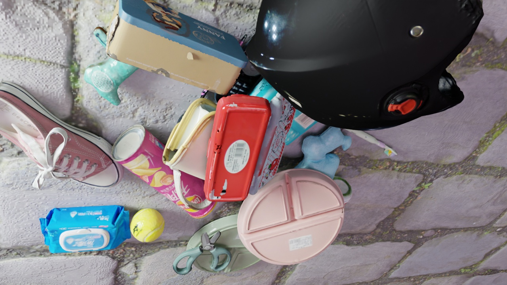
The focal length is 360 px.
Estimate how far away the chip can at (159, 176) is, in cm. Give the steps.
Opposite edges: (119, 135), (215, 205)
True size parallel to the image plane ≈ 20.8 cm
Size in pixels = sqrt((215 - 119)^2 + (205 - 135)^2) = 119 px
Distance from the camera = focal length * true size / size in pixels = 360 * 20.8 / 119 = 62.9 cm
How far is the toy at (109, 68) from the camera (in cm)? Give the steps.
Opposite edges: (96, 27), (118, 105)
True size parallel to the image plane ≈ 11.1 cm
Size in pixels = sqrt((118 - 96)^2 + (105 - 27)^2) = 81 px
Distance from the camera = focal length * true size / size in pixels = 360 * 11.1 / 81 = 49.3 cm
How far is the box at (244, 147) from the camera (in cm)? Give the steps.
Opposite edges: (258, 96), (234, 201)
True size parallel to the image plane ≈ 16.6 cm
Size in pixels = sqrt((258 - 234)^2 + (201 - 96)^2) = 108 px
Distance from the camera = focal length * true size / size in pixels = 360 * 16.6 / 108 = 55.3 cm
